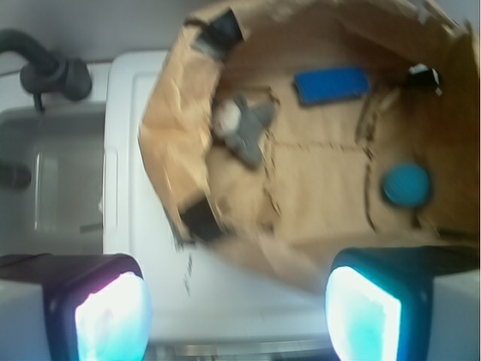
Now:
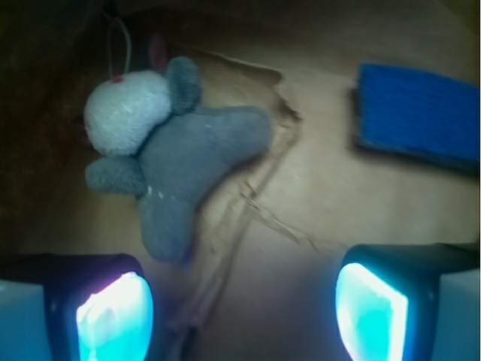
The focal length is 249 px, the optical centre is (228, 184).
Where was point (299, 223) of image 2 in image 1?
[292, 140]
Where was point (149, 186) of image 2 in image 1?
[243, 140]
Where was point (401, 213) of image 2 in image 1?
[326, 123]
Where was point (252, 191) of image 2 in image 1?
[271, 134]
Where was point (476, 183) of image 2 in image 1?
[352, 102]
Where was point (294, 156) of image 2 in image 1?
[281, 115]
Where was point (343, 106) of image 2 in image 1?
[291, 90]
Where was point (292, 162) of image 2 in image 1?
[281, 118]
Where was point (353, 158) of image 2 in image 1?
[302, 109]
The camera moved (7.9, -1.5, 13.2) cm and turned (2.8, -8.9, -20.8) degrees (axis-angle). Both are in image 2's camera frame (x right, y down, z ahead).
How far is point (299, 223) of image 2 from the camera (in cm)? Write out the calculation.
In image 1: (292, 140)
Lens distortion: small
With the camera's turn undone = (292, 140) rotated by (-2.8, 8.9, 20.8) degrees = (344, 184)
Shift in x = 344 - 299 = 45 px
Pixels from centre = 344 - 228 = 116 px
Depth = (focal length * move right - pixels from centre * move ahead) / shift = (249 * 7.9 - 116 * 13.2) / 45 = (1967.1 - 1531.2) / 45 = 435.9 / 45 = 9.7 cm
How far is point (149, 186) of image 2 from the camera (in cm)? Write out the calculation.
In image 1: (243, 140)
Lens distortion: small
With the camera's turn undone = (243, 140) rotated by (-2.8, 8.9, 20.8) degrees = (294, 167)
Shift in x = 294 - 149 = 145 px
Pixels from centre = 294 - 228 = 66 px
Depth = (focal length * move right - pixels from centre * move ahead) / shift = (249 * 7.9 - 66 * 13.2) / 145 = (1967.1 - 871.2) / 145 = 1095.9 / 145 = 7.6 cm
